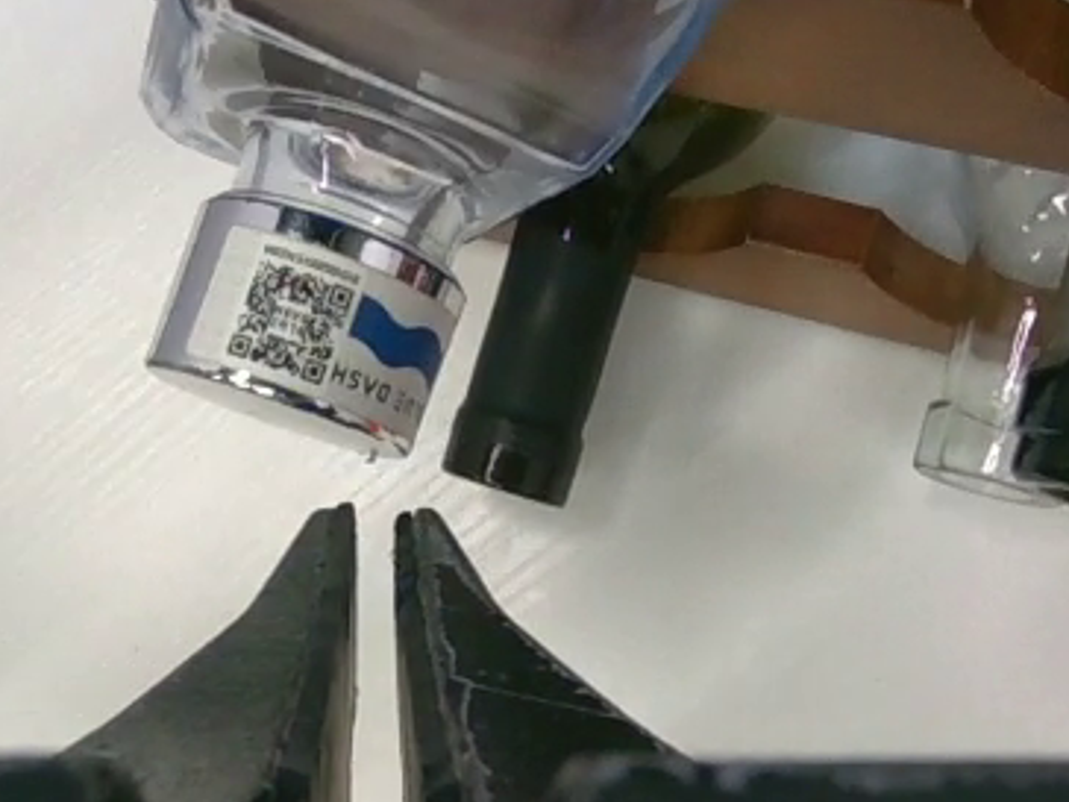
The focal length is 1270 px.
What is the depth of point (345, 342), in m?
0.138
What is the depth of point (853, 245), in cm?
26.9
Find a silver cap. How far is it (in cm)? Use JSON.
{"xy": [303, 324], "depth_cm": 13.7}
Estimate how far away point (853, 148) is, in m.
0.295
